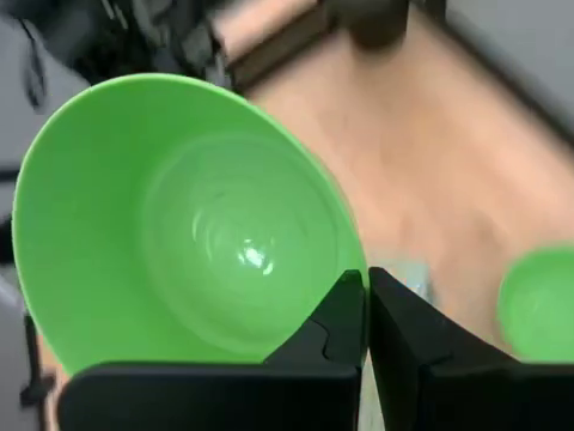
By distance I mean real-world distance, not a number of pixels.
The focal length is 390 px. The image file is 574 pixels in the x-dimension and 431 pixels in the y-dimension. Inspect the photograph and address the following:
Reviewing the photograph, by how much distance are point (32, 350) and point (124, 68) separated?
0.461 metres

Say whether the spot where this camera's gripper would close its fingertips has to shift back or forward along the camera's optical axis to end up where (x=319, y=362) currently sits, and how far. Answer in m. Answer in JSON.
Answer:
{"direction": "back", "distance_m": 0.050}

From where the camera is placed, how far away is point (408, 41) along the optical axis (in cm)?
52.4

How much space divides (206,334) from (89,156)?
78 mm

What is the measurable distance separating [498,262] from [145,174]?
0.363 metres

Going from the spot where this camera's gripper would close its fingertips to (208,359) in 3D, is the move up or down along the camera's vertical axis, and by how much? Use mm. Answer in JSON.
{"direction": "down", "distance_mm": 36}

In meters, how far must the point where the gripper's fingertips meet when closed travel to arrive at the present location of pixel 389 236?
0.345

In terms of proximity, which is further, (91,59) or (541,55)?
(541,55)

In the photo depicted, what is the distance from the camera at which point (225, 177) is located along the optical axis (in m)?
0.144

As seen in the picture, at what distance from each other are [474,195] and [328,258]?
0.343 m

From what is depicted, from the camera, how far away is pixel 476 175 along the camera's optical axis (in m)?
0.421

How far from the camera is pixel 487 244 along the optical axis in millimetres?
391

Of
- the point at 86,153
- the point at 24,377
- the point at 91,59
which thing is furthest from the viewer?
the point at 24,377

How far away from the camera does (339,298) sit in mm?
82

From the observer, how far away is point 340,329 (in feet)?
0.222

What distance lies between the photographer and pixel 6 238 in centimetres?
64.6

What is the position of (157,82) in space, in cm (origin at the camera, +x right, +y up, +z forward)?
(-3.6, 3.8, 11.2)

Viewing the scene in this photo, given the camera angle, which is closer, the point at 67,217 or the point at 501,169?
the point at 67,217

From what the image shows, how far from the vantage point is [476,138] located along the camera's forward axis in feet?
1.429

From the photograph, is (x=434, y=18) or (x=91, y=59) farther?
(x=434, y=18)

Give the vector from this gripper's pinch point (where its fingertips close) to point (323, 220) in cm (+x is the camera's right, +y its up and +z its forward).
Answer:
(-0.8, 1.7, 2.6)

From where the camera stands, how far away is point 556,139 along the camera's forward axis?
0.395 meters

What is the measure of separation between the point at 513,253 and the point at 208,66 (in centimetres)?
37.2

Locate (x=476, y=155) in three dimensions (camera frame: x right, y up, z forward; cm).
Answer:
(22.1, 7.0, 42.9)

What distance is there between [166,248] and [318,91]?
17.93 inches

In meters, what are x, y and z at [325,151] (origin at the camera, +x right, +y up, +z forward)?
(0.054, 0.086, 0.518)

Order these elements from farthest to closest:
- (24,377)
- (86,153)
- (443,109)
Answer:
(24,377) → (443,109) → (86,153)
